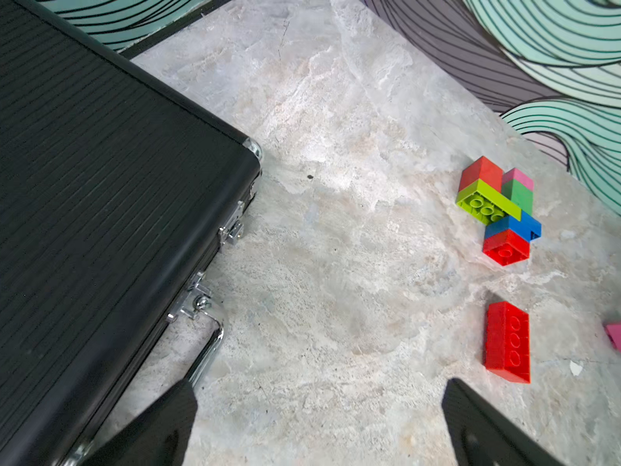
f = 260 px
[request] Can you tell how far the long red brick at (509, 343) is from the camera in cm?
[reply] The depth is 24.4 centimeters.
[request] how far between the black case at (72, 202) and the long red brick at (509, 343)
Use cm.
[reply] Looks like 35.1 centimeters.
[request] I wonder if the joined bricks at (497, 209) is further away from the camera than the black case at (72, 202).
[reply] Yep
[request] For the log: distance between pixel (255, 432) and pixel (106, 397) in cm?
[reply] Roughly 9.3 centimeters in a straight line.
[request] Estimate the distance from the camera to pixel (106, 397). Use cm.
[reply] Estimated at 12.6 centimeters.
